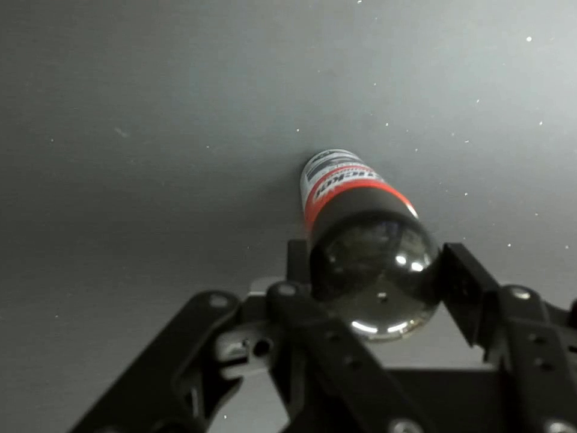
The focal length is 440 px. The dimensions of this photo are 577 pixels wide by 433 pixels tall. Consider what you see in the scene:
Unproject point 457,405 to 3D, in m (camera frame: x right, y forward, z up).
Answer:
(0.033, 0.084, -0.036)

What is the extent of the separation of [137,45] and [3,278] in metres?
0.217

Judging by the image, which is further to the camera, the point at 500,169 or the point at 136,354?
the point at 136,354

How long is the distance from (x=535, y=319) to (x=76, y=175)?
32.4cm

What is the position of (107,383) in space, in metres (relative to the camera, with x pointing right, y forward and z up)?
(-0.158, 0.388, -0.146)

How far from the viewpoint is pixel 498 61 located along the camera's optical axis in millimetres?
307

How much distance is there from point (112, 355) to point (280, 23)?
30.1 centimetres

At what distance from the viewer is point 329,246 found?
0.157 meters

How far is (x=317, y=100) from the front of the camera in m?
0.318

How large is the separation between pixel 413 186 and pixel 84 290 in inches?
10.90

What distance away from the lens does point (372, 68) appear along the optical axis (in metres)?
0.311

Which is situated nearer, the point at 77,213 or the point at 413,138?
the point at 413,138

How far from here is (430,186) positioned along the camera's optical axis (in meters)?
0.334

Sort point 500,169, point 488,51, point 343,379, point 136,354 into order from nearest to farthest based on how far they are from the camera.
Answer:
point 343,379, point 488,51, point 500,169, point 136,354

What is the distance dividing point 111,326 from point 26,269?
0.265ft

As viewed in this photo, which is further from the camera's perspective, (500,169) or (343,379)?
(500,169)

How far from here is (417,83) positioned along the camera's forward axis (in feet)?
1.027

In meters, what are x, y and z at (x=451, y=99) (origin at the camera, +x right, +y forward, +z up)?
(0.117, 0.315, 0.084)

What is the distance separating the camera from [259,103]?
12.60 inches

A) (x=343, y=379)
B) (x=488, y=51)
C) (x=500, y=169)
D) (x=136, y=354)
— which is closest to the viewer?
(x=343, y=379)

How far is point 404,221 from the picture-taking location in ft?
0.525

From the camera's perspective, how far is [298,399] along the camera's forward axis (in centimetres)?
10.4

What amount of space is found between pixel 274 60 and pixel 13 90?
189 millimetres
